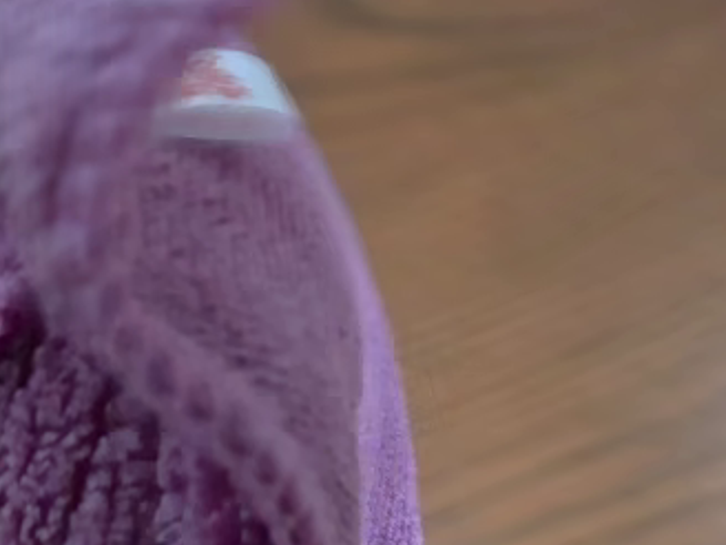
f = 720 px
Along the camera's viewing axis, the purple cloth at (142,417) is 0.076m out.
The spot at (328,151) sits 0.250m from the camera.
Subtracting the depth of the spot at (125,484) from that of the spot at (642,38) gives 0.228m.
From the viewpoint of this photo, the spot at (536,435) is 0.266m away.
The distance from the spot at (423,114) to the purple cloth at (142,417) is 0.207m.
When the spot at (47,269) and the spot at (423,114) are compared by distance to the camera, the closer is the spot at (47,269).
